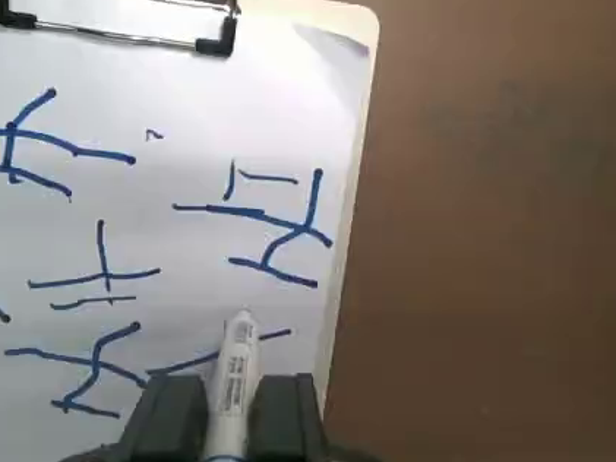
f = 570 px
the surface at (391, 357) z-depth = 28.7 centimeters.
Euclidean the surface at (391, 357)–the surface at (318, 252) = 6.9 centimeters.
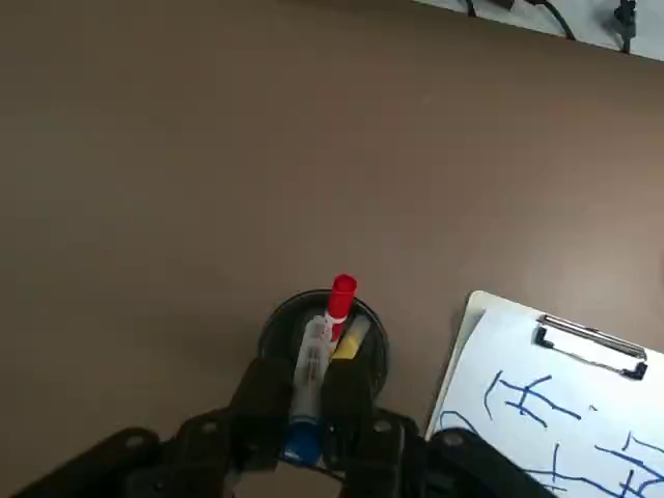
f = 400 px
the surface at (381, 197) z-depth = 38.0 centimeters.
Euclidean the surface at (144, 275)–the black pen cup at pixel (279, 321) = 18.0 centimeters.
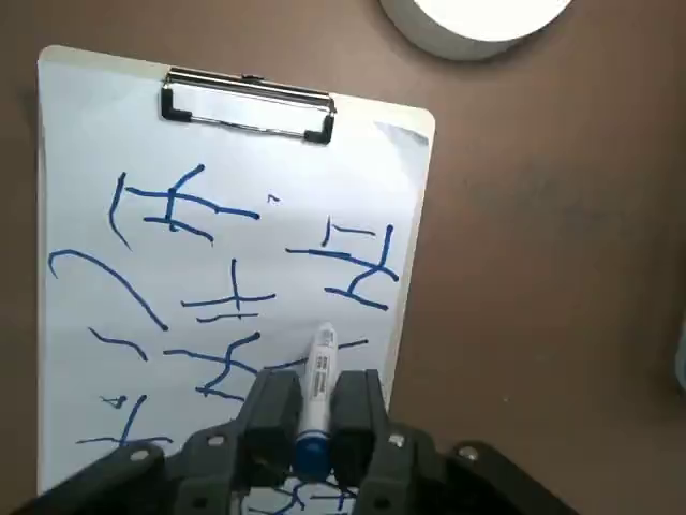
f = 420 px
the surface at (534, 84) z-depth = 26.1 centimeters.
Euclidean the surface at (280, 17)–the surface at (593, 35) = 19.6 centimeters.
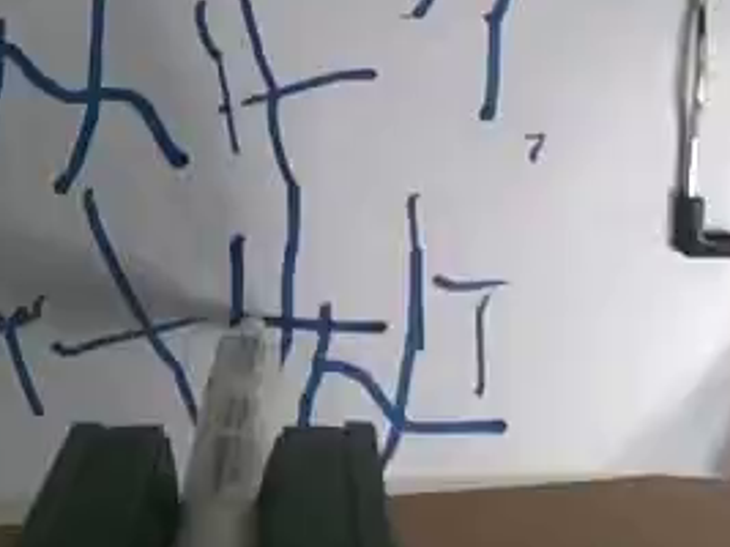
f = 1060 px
the surface at (135, 359) z-depth = 26.5 centimeters.
Euclidean the surface at (165, 56)–the surface at (135, 359) = 7.7 centimeters.
